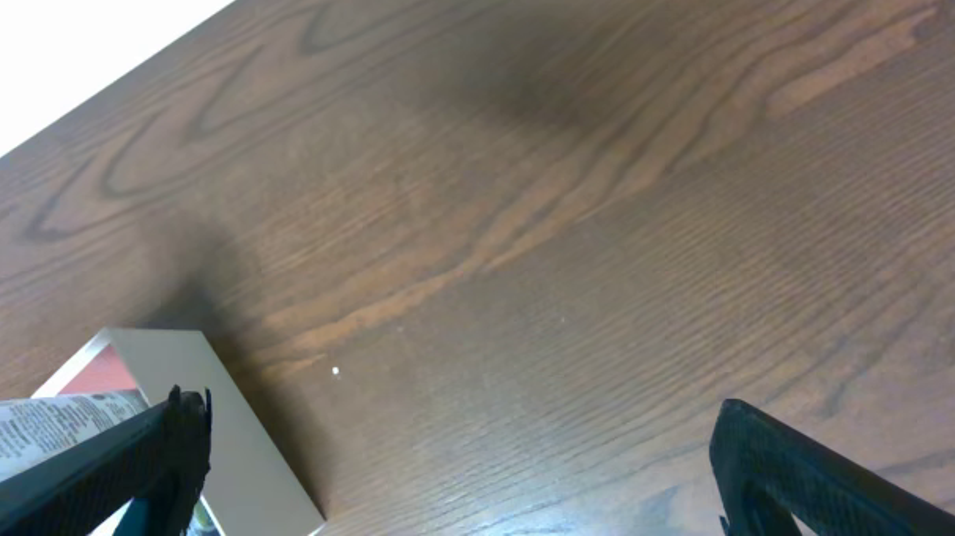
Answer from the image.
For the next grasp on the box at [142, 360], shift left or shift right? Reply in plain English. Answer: From the hand's current position, the box at [142, 360] is to the left.
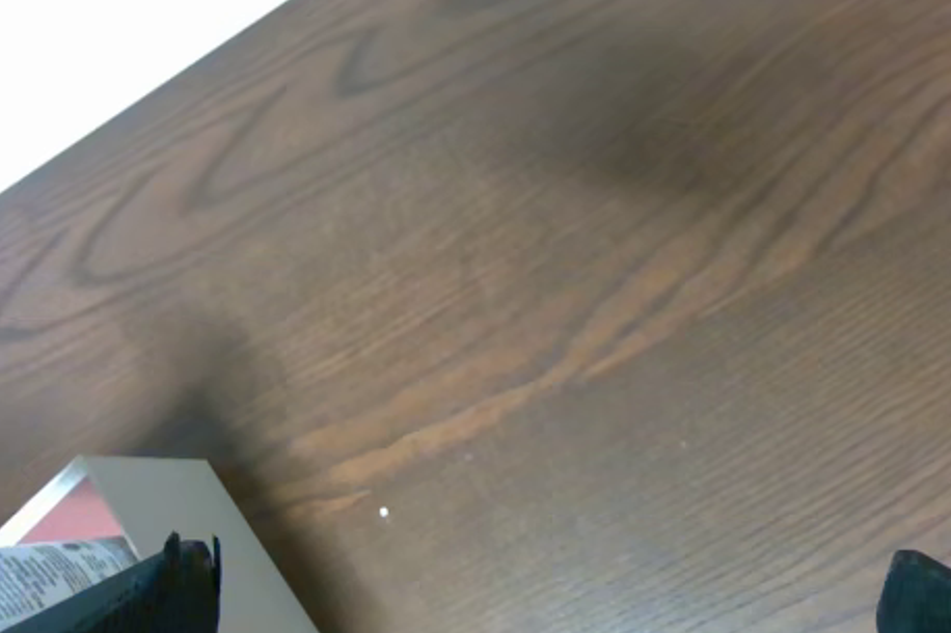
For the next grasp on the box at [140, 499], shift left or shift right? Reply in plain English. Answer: From the hand's current position, the box at [140, 499] is to the left.
